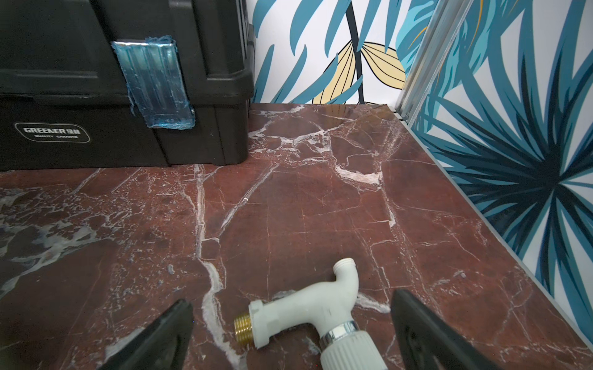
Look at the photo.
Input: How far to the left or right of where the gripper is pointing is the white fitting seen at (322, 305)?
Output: 0.022 m to the right.
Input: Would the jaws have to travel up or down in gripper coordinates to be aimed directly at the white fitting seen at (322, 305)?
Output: Down.
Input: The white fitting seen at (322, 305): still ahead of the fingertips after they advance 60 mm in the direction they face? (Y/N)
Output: N.
